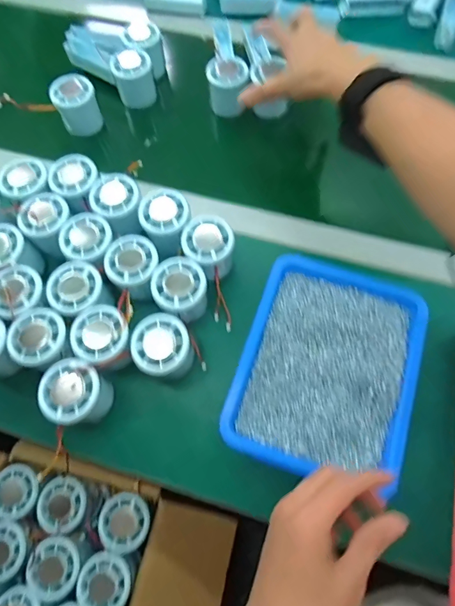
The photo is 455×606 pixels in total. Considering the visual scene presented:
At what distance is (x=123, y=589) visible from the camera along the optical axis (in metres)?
0.41

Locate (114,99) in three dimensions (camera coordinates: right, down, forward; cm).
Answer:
(-18.6, -33.4, 61.9)

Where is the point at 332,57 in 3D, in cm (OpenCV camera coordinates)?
(10.8, -25.1, 38.4)

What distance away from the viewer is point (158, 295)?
396 mm

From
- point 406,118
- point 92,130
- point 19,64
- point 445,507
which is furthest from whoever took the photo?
point 19,64

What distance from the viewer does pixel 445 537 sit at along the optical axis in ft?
1.18

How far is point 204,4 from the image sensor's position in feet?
2.04

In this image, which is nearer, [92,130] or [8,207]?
[8,207]

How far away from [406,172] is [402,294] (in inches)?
5.56

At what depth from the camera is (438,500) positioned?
0.38 meters

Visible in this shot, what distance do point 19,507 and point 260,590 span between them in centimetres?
31.3

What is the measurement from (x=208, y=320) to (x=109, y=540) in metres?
0.27

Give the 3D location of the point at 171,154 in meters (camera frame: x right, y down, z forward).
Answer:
(-0.100, -0.267, 0.676)

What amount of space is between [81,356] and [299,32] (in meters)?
0.44

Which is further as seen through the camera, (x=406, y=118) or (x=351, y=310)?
(x=351, y=310)

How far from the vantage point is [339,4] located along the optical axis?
0.63 metres

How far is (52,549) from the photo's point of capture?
0.43 m

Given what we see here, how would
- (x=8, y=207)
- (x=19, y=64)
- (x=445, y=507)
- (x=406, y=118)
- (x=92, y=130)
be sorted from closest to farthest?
(x=406, y=118)
(x=445, y=507)
(x=8, y=207)
(x=92, y=130)
(x=19, y=64)

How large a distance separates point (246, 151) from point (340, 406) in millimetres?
456

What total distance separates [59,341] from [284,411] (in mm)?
239

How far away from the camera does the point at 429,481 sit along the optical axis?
1.264ft

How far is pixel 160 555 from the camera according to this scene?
0.44m

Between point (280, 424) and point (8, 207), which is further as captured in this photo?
point (8, 207)
